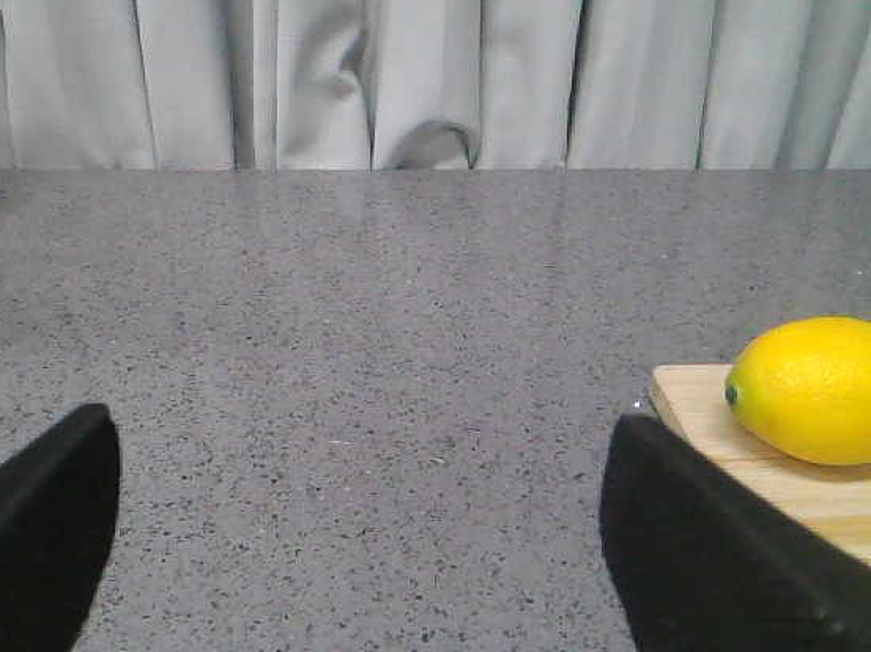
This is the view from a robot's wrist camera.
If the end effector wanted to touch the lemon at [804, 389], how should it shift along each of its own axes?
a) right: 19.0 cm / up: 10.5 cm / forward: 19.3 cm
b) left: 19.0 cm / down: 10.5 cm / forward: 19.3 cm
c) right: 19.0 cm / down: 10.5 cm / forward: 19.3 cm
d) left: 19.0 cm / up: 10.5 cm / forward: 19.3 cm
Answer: c
